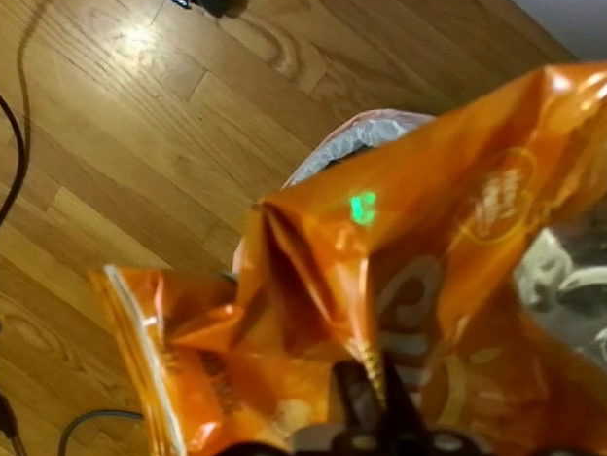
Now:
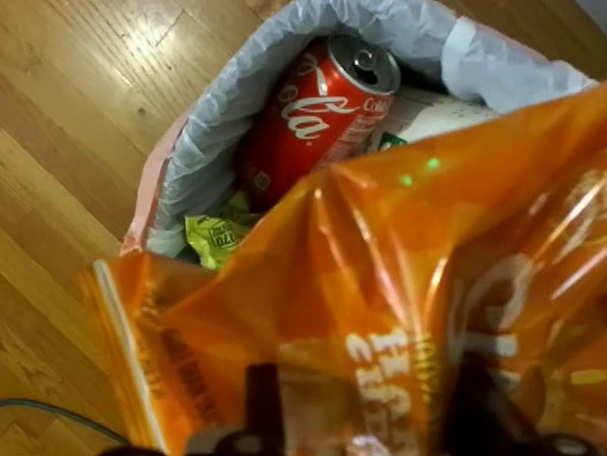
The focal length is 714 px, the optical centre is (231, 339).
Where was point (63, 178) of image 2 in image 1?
[119, 221]
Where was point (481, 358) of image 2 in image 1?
moved
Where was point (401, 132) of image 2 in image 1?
hidden
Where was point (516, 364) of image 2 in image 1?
moved
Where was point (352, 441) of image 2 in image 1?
out of view
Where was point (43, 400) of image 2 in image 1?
[123, 409]
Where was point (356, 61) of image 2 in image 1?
hidden
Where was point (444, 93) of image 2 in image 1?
hidden
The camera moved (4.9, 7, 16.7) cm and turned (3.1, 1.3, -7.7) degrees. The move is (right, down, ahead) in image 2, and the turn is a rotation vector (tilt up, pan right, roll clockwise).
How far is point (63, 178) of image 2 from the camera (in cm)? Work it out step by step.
Same point in image 1: (119, 221)
Lens distortion: small
With the camera's turn undone = (119, 221) rotated by (-3.1, -1.3, 7.7) degrees = (118, 245)
Parallax in y = 245 - 178 = 67 px
Pixels from centre = 245 - 339 = -94 px
Depth = (focal length × move down - pixels from centre × move ahead) / parallax = (714 × 7 - (-94) × 16.7) / 67 = (4998 - (-1569.8)) / 67 = 6567.8 / 67 = 98.0 cm
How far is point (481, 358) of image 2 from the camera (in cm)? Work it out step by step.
Same point in image 1: it moved, so can't triangulate
Estimated depth ≈ 16.6 cm
